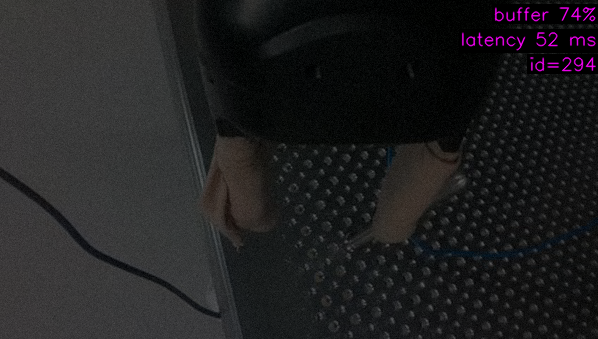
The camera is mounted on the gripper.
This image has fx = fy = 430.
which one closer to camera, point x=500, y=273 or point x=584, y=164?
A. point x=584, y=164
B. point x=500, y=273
B
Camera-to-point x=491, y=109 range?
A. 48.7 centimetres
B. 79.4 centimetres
A
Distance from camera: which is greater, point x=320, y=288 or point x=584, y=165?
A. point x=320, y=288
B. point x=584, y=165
B
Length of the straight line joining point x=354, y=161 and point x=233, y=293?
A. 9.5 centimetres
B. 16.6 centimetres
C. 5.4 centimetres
B
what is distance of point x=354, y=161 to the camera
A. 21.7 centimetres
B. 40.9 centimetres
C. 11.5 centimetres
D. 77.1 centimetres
B
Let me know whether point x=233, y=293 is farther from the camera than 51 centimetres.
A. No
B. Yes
A
